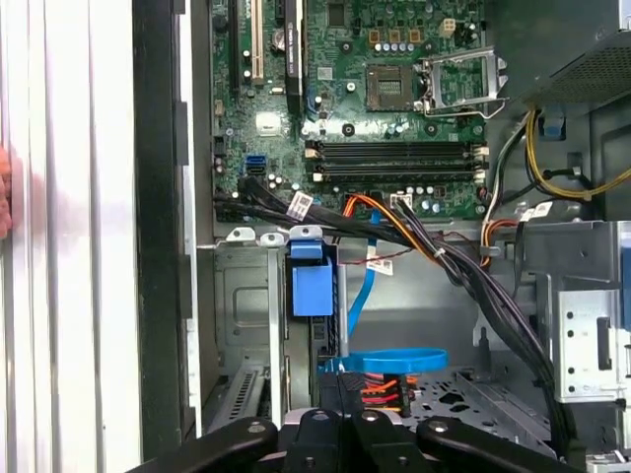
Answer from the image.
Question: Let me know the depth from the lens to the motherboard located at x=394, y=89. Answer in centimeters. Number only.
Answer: 35.0

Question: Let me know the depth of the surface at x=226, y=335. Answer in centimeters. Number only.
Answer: 35.5

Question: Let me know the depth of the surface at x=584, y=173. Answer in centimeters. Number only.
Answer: 36.6

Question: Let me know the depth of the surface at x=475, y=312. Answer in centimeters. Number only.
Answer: 36.8

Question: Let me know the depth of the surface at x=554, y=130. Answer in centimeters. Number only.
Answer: 36.5

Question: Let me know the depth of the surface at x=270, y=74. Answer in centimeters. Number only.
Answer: 34.3

